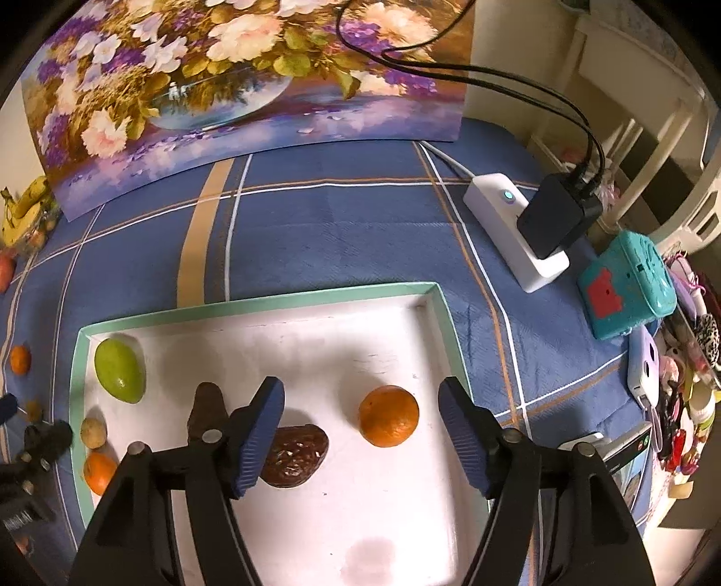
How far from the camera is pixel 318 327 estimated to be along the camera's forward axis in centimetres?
18.4

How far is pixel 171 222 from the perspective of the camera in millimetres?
217

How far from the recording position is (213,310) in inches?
6.36

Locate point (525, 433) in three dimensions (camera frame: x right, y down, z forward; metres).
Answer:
(0.119, 0.089, 0.158)

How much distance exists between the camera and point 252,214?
220mm

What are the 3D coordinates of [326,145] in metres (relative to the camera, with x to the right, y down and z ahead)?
(-0.037, -0.184, 0.273)

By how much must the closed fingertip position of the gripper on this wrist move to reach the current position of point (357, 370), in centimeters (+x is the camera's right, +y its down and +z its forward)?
(-0.2, 0.3, 4.4)

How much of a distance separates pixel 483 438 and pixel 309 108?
0.32m

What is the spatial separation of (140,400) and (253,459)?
6.16 inches

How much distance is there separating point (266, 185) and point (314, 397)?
0.20 m

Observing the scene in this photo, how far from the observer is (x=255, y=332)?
0.589ft

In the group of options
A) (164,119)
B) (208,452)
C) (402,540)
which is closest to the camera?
(208,452)

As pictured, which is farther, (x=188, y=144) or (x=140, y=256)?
(x=188, y=144)

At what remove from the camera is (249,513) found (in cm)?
13.0

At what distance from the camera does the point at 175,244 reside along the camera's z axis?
205mm

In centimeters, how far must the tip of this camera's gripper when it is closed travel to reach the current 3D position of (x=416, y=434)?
6.1

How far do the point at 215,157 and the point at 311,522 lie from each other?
1.177ft

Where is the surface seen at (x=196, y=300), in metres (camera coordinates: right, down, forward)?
(-0.122, -0.006, 0.183)

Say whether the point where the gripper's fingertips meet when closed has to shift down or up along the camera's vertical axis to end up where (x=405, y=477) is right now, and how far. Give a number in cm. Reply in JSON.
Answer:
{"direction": "down", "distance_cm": 6.7}

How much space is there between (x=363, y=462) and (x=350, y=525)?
0.145ft

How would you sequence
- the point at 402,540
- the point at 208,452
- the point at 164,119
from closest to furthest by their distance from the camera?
the point at 208,452 < the point at 402,540 < the point at 164,119

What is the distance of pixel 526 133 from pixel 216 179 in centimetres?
48.1

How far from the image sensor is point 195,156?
0.807ft

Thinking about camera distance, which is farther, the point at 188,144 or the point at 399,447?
the point at 188,144

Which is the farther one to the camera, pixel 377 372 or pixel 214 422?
pixel 377 372

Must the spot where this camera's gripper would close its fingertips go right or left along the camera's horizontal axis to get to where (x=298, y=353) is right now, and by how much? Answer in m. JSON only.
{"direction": "left", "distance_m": 0.041}

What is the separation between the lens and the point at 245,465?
0.07m
